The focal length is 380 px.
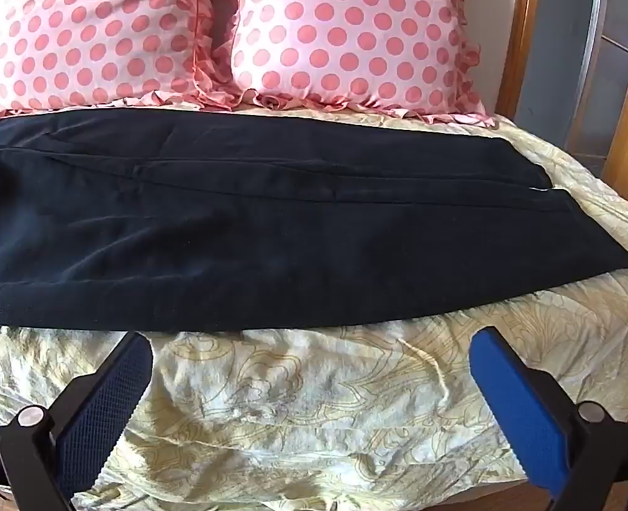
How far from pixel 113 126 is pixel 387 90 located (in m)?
0.392

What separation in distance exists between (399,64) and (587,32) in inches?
51.10

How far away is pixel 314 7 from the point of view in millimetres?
467

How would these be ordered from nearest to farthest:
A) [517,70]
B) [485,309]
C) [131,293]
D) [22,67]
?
[131,293] → [485,309] → [22,67] → [517,70]

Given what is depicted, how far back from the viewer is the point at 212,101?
493mm

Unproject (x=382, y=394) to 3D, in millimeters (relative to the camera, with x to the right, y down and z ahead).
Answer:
(37, 75, 194)

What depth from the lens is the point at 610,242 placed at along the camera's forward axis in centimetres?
28.6

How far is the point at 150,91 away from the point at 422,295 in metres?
0.500

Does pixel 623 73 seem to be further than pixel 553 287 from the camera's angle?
Yes

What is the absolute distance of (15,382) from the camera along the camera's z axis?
0.153 meters

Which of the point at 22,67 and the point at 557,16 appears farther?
the point at 557,16

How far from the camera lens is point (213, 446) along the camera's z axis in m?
0.195

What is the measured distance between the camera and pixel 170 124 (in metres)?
0.421

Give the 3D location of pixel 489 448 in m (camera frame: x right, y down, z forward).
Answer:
(0.145, 0.164, 0.267)

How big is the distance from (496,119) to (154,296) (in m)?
0.647

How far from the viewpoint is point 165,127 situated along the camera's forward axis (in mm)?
415

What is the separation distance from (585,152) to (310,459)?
1.668 metres

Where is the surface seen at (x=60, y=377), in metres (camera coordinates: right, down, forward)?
(-0.129, 0.065, 0.158)

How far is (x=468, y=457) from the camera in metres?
0.271

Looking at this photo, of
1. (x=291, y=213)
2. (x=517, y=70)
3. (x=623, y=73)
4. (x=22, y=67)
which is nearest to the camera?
(x=291, y=213)

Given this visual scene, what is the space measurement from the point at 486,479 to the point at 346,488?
0.155m

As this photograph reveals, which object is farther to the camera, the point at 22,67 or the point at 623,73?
the point at 623,73

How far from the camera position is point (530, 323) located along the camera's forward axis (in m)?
0.215
